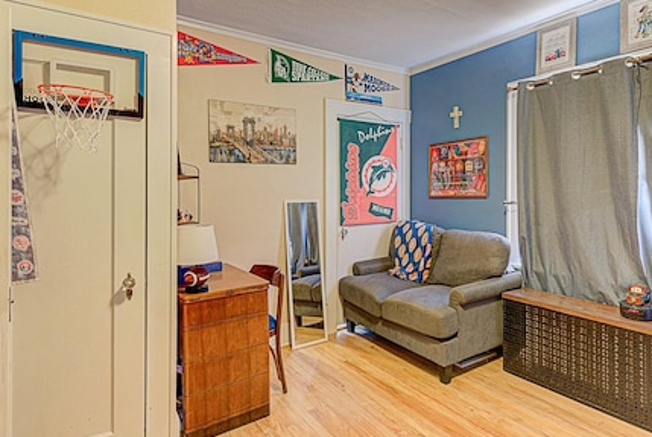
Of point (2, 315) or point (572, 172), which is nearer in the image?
point (2, 315)

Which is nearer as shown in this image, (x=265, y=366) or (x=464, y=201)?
(x=265, y=366)

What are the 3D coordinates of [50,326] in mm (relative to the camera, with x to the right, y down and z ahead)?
(-1154, 446, 1901)

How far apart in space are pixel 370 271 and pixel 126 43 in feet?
9.20

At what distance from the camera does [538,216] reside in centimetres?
297

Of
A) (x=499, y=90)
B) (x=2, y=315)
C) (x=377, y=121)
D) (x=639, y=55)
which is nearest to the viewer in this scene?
(x=2, y=315)

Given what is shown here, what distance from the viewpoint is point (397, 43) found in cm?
347

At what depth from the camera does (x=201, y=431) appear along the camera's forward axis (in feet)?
7.72

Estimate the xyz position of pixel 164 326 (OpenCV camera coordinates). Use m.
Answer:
(-0.77, 0.51, 2.13)

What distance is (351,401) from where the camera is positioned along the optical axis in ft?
8.85

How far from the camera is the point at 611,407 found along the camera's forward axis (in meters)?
2.36

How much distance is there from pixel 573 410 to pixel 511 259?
124 cm

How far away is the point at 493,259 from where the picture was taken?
10.4 ft

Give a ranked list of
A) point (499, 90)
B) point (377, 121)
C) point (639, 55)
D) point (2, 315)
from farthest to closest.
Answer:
point (377, 121)
point (499, 90)
point (639, 55)
point (2, 315)

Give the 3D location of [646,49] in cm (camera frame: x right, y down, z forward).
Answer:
(203, -107, 232)

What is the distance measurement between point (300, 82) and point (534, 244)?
2393mm

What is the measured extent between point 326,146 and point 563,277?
2.25 meters

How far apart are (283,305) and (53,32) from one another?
2.56 metres

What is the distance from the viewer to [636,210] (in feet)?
7.81

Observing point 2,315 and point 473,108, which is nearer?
point 2,315

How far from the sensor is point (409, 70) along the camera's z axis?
426 cm

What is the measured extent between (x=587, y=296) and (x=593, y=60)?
165 centimetres

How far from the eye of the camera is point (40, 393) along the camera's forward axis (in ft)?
6.26
